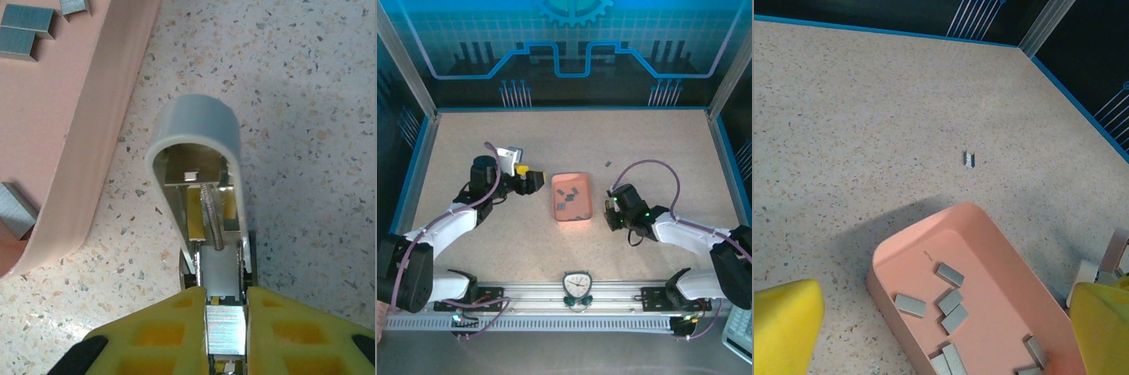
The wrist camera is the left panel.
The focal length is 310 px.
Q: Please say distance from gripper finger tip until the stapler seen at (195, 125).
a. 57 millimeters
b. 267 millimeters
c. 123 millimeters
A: a
